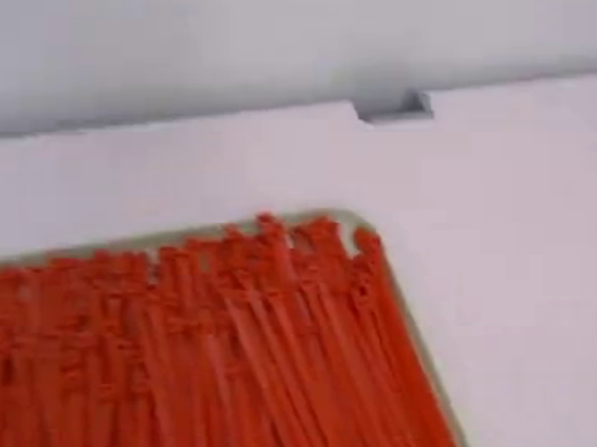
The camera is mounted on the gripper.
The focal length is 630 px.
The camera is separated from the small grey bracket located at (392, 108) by 54 centimetres.
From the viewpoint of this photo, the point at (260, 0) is 47 centimetres away.
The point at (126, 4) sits 45 centimetres from the camera.
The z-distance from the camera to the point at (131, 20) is 46 centimetres.
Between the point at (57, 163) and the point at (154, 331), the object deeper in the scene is the point at (57, 163).
